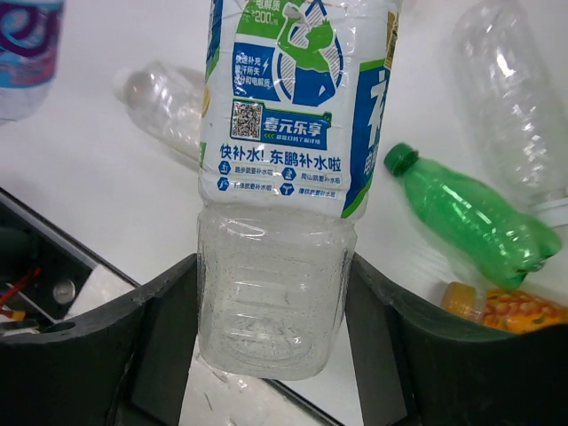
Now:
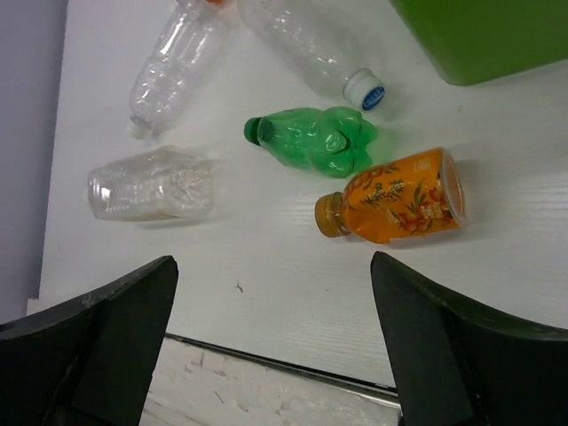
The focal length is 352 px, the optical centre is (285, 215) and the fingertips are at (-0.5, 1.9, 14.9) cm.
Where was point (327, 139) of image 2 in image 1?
[526, 254]
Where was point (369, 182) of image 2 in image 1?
[540, 318]
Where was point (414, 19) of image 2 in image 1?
out of view
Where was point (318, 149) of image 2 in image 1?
[506, 254]
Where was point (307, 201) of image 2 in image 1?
[426, 270]
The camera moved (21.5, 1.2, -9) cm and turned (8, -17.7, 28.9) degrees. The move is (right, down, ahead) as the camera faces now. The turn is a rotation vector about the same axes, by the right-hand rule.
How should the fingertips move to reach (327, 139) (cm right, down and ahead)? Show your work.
Same point in image 1: (526, 254)
Lens distortion: small
Corrected for the turn = (526, 254) rotated by (-8, 17.7, -28.9) degrees = (730, 127)
Parallax in x = 730 - 327 = 403 px
Pixels from centre = 730 - 285 = 445 px
Depth = (focal length * move right - pixels from centre * move ahead) / parallax = (352 * 21.5 - 445 * (-9)) / 403 = (7568 - (-4005)) / 403 = 11573 / 403 = 28.7 cm
Right of the camera = (x - centre x) * depth / focal length = (327 - 285) * 28.7 / 352 = 3.4 cm
Down from the camera = (y - centre y) * depth / focal length = (139 - 215) * 28.7 / 352 = -6.2 cm
From the fingertips = (right, down, depth) - fingertips = (3.4, -6.2, 28.7) - (-0.5, 1.9, 14.9) = (3.9, -8.1, 13.8) cm
Between the fingers? no
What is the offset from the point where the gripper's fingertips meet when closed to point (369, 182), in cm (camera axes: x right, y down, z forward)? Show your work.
Same point in image 1: (540, 318)
Lens distortion: small
Corrected for the turn = (540, 318) rotated by (-8, 17.7, -28.9) degrees = (819, 190)
Parallax in x = 819 - 369 = 450 px
Pixels from centre = 819 - 285 = 534 px
Depth = (focal length * move right - pixels from centre * move ahead) / parallax = (352 * 21.5 - 534 * (-9)) / 450 = (7568 - (-4806)) / 450 = 12374 / 450 = 27.5 cm
Right of the camera = (x - centre x) * depth / focal length = (369 - 285) * 27.5 / 352 = 6.6 cm
Down from the camera = (y - centre y) * depth / focal length = (182 - 215) * 27.5 / 352 = -2.6 cm
From the fingertips = (right, down, depth) - fingertips = (6.6, -2.6, 27.5) - (-0.5, 1.9, 14.9) = (7.1, -4.5, 12.6) cm
Between the fingers? no
